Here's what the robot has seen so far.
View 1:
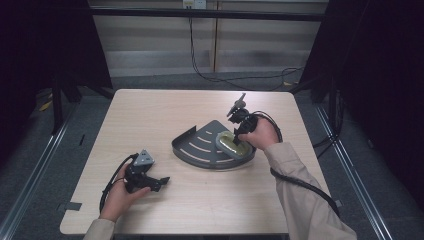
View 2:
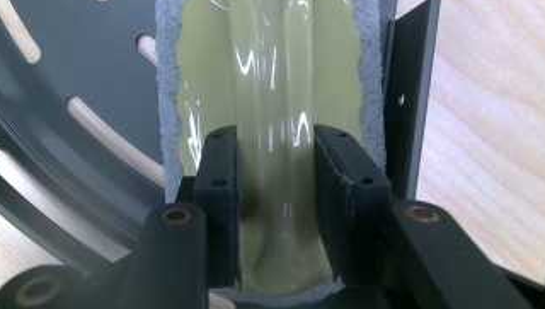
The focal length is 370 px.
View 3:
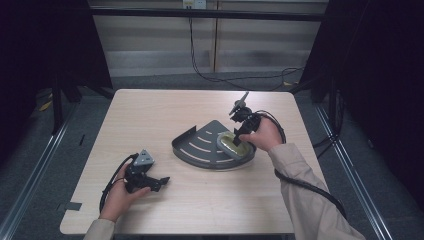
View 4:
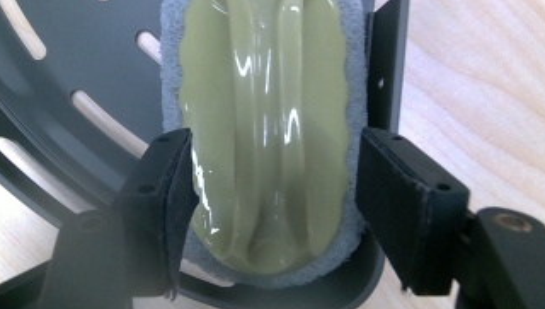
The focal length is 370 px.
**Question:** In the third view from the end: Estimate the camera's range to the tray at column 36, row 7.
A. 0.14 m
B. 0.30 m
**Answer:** A. 0.14 m

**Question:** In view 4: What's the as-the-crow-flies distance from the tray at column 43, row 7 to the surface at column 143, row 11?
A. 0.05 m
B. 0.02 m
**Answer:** A. 0.05 m

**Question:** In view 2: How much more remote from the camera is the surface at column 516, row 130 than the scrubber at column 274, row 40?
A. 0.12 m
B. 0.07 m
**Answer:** B. 0.07 m

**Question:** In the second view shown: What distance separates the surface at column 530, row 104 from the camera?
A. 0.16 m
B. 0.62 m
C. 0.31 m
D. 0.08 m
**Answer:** A. 0.16 m

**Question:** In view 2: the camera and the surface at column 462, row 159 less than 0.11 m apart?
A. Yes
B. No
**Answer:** B. No

